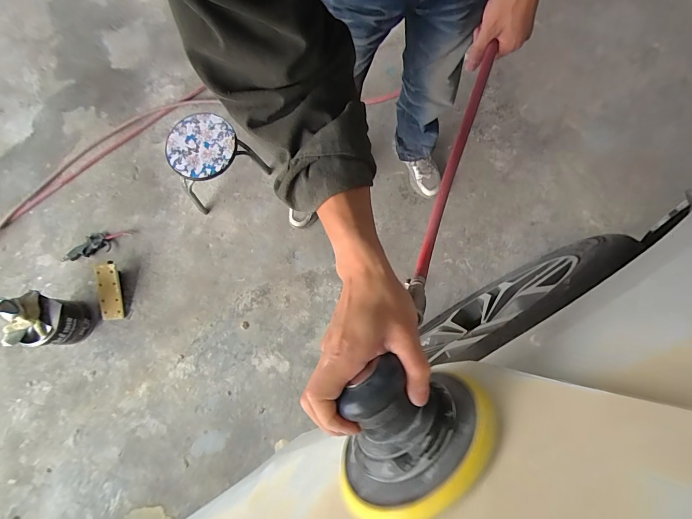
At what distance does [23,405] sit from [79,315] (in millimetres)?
349

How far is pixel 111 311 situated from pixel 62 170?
567 millimetres

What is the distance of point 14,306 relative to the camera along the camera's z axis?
39.32 inches

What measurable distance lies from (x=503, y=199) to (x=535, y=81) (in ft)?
1.604

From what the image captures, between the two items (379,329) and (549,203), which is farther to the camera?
(549,203)

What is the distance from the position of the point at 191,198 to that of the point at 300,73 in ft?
3.395

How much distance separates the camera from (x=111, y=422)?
1.154 meters

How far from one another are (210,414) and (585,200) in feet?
4.848

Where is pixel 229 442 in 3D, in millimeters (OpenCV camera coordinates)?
(-374, 588, 1131)

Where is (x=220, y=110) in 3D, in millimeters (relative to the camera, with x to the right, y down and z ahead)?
(-501, -598, 1408)

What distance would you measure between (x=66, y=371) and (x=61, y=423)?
16.5 centimetres

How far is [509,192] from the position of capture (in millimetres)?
1270

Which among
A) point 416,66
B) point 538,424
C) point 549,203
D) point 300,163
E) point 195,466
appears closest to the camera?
point 538,424

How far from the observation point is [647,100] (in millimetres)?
1311

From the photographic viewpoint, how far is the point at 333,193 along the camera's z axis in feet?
1.118

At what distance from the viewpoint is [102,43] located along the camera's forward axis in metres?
1.372

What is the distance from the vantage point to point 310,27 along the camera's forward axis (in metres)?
0.305

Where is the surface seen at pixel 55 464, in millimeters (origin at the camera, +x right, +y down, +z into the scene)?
(-917, 649, 1111)

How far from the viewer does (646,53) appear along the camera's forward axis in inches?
52.14

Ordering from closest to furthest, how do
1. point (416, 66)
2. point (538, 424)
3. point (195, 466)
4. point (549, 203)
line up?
point (538, 424) < point (416, 66) < point (195, 466) < point (549, 203)

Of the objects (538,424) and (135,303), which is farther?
(135,303)

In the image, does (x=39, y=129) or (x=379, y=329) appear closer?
(x=379, y=329)

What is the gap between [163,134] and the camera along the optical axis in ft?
4.409
